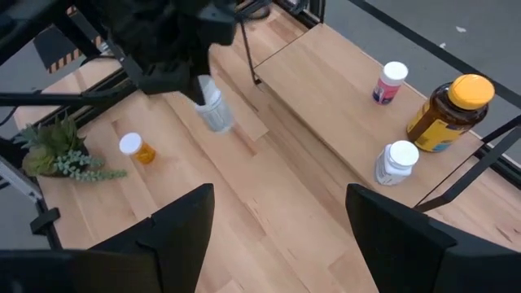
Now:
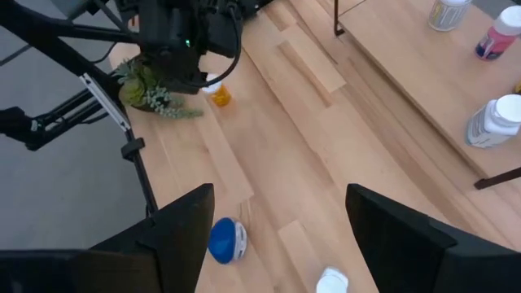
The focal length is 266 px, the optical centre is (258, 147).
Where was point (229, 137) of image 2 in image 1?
[156, 196]
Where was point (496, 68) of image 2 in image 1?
[390, 111]
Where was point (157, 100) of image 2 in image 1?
[71, 165]
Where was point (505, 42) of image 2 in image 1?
[393, 91]
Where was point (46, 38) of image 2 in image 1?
out of view
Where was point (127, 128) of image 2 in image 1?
[38, 198]
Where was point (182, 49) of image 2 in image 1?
moved
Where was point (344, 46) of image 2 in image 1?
[263, 94]
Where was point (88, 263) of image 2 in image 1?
on the gripper
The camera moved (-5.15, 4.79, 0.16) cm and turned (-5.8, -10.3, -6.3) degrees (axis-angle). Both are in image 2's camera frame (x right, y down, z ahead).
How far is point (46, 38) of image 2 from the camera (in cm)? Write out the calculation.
Same point in image 1: out of view, so can't triangulate
Estimated depth ≈ 51.4 cm
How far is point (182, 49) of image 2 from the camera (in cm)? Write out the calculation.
Same point in image 1: it moved, so can't triangulate
Estimated depth ≈ 29.9 cm
